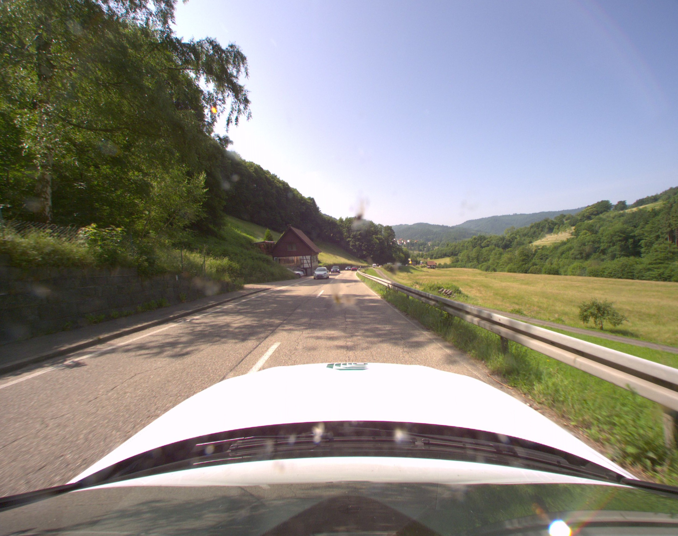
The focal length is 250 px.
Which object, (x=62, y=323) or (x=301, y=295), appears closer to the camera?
(x=62, y=323)

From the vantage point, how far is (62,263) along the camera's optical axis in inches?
248

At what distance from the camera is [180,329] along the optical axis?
655cm

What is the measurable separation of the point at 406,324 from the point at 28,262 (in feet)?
29.0

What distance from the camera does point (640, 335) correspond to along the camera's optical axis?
33.6 meters

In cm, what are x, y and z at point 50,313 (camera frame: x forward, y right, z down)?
(586, -678, 106)

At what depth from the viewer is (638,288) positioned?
71.0m

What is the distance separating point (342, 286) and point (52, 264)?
15.3 m

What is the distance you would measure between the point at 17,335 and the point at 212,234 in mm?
29115

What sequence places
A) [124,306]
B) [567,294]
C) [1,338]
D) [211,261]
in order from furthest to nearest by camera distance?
[567,294] → [211,261] → [124,306] → [1,338]

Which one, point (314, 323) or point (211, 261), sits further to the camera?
point (211, 261)

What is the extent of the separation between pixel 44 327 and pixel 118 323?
1.39m

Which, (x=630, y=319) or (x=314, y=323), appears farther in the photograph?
(x=630, y=319)

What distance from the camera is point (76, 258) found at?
6667 mm

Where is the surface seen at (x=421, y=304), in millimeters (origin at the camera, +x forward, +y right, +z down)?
(7346, 2246, 1076)

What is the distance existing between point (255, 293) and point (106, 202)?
794 centimetres

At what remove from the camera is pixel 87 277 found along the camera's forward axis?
273 inches

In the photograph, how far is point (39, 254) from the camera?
5809 mm

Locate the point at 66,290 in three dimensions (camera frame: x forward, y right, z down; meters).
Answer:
(6.31, -6.91, 0.58)

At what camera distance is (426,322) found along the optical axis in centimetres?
639

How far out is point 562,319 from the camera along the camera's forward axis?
42.3m

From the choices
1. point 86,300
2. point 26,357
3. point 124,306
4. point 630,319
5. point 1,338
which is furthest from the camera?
point 630,319

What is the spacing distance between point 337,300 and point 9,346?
932 cm
